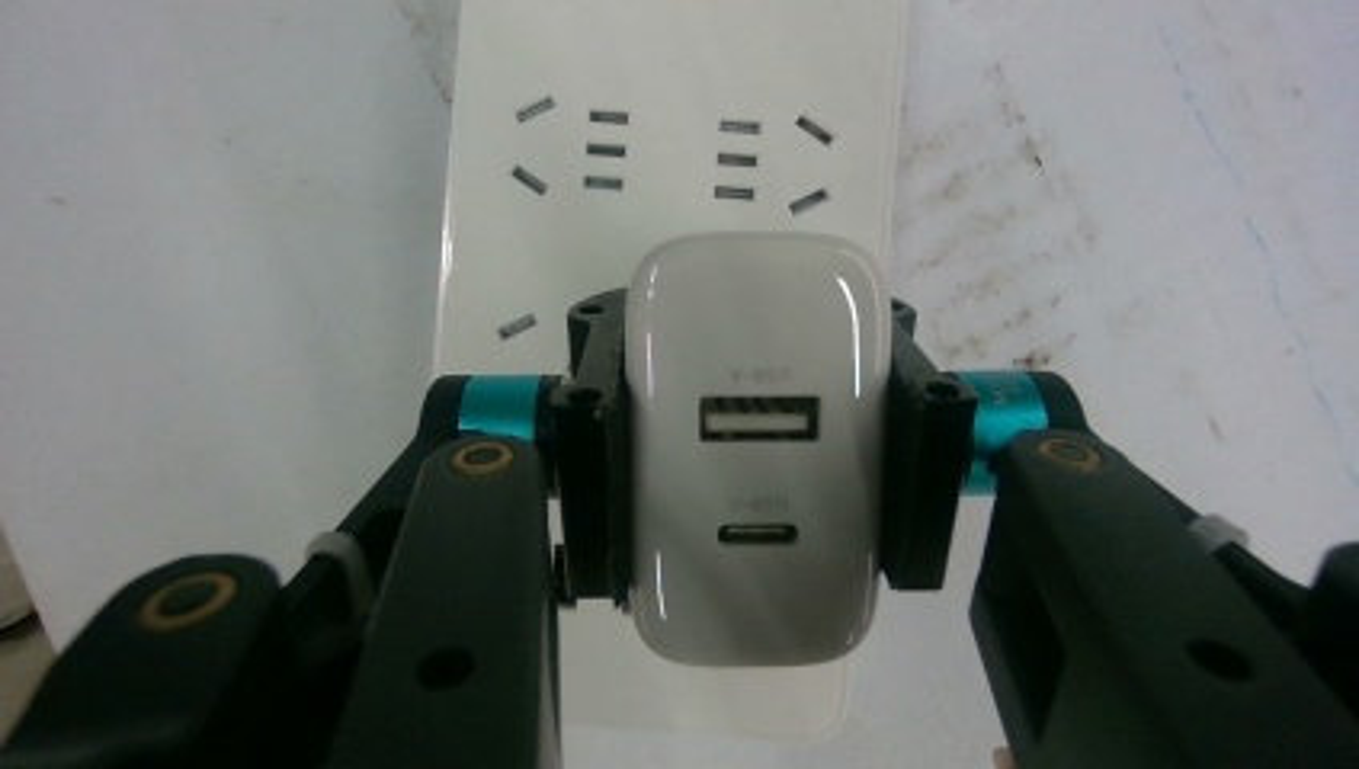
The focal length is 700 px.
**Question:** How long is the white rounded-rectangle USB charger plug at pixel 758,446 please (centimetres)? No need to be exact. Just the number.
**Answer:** 6

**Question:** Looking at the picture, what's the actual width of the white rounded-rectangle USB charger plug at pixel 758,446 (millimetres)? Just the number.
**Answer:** 33

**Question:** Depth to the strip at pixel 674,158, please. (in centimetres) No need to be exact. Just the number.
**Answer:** 13

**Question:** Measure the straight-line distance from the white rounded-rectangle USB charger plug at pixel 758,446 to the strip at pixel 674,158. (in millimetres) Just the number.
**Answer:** 66

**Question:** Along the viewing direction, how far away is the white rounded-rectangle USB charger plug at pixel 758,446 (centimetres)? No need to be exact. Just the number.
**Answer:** 9

